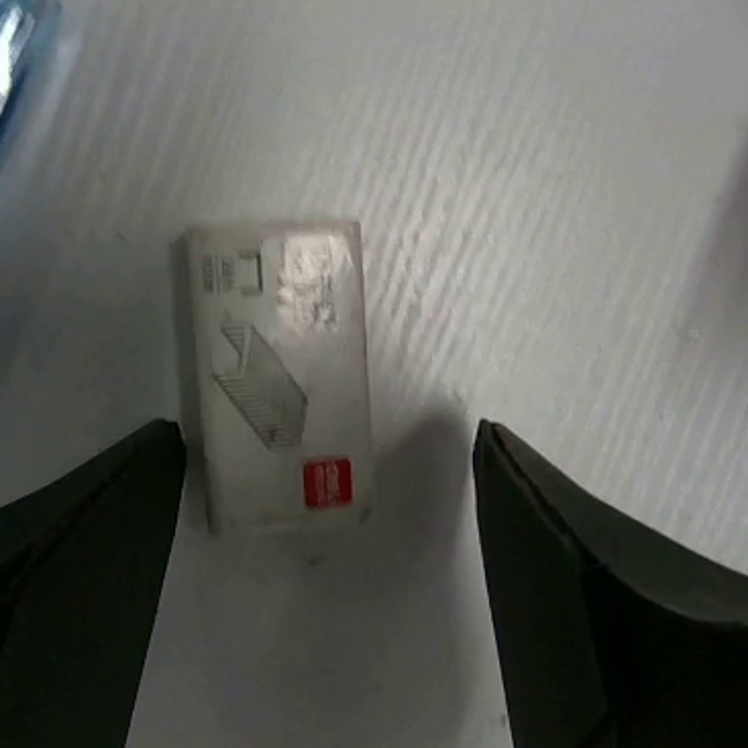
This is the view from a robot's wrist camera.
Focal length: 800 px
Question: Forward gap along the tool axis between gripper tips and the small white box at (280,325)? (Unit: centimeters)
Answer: The small white box at (280,325) is 0.9 cm ahead.

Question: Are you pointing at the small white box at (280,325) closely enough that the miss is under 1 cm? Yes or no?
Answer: no

